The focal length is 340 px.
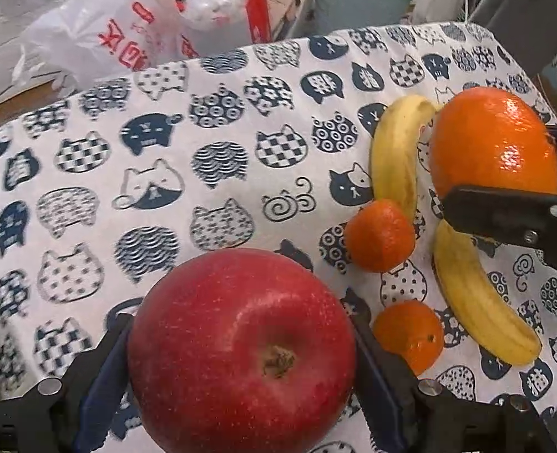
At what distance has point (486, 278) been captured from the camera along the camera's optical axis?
21.2 centimetres

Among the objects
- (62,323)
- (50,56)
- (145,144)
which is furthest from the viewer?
(50,56)

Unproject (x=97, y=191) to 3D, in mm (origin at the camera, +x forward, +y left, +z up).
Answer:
(207, 122, 24)

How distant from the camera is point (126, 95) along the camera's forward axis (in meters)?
0.23

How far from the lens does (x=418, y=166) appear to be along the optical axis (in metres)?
0.28

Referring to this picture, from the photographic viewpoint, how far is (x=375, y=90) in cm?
28.8

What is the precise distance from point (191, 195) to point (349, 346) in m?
0.17

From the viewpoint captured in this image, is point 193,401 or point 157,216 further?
point 157,216

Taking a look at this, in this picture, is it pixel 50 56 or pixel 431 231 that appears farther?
pixel 50 56

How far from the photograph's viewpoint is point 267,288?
0.278 ft

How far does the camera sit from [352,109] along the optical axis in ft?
0.91

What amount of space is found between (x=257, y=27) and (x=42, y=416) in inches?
26.17

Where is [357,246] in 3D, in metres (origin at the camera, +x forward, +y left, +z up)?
(0.214, -0.050, -0.012)

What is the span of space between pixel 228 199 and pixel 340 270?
0.09 m

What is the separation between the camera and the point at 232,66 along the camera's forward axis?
0.25 meters

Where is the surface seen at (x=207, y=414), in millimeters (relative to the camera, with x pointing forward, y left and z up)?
(67, 15, -42)

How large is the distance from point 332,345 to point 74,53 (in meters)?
0.64

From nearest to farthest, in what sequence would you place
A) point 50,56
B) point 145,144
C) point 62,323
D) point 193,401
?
1. point 193,401
2. point 62,323
3. point 145,144
4. point 50,56

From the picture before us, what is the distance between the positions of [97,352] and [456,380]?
233mm

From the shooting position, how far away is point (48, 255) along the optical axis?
0.18 m

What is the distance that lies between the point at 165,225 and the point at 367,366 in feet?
0.54

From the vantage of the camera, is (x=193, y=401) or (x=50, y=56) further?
(x=50, y=56)

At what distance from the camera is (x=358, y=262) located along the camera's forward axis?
21.8cm
